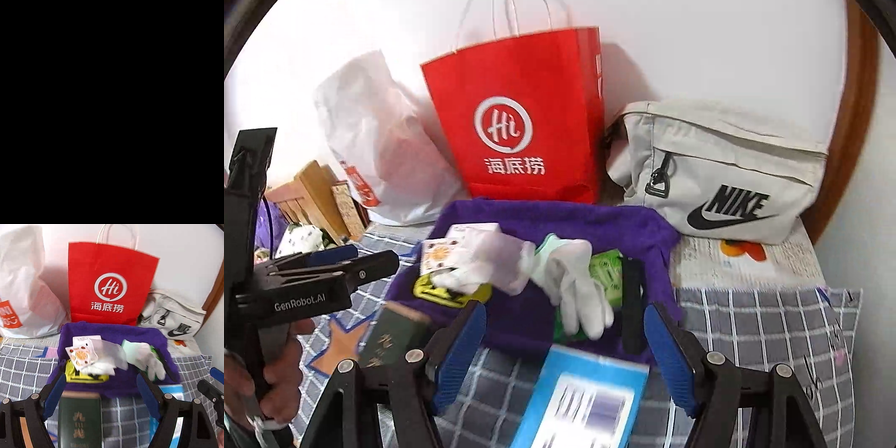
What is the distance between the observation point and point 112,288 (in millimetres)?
277

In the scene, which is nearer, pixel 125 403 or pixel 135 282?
pixel 125 403

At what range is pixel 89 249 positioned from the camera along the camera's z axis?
19.4 centimetres

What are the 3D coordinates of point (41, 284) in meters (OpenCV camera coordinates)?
(-0.165, -0.129, 0.208)

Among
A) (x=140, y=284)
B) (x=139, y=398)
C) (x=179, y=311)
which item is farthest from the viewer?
(x=179, y=311)

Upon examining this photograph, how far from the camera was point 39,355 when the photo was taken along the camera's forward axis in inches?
10.32

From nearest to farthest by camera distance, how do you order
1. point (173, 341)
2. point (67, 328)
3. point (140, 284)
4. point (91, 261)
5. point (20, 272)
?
point (20, 272) < point (91, 261) < point (140, 284) < point (67, 328) < point (173, 341)

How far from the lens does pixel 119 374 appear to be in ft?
0.921

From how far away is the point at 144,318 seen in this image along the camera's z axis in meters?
0.401

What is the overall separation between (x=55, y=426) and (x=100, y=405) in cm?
12.1

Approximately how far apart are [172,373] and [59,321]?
1.240 feet

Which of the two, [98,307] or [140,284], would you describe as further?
[98,307]

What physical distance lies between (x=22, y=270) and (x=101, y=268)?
0.586 feet

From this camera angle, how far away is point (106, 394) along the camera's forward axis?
0.707 feet

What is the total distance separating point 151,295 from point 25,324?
1.305ft

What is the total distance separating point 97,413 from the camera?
0.527ft

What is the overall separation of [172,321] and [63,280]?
41.4cm

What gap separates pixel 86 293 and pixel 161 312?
261mm

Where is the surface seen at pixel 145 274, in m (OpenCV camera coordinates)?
(0.090, -0.162, 0.252)

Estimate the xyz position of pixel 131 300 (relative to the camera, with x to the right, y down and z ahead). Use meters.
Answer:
(0.057, -0.105, 0.310)

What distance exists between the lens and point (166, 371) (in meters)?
0.287

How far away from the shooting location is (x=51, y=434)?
0.141 meters

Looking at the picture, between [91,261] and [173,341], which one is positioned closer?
[91,261]
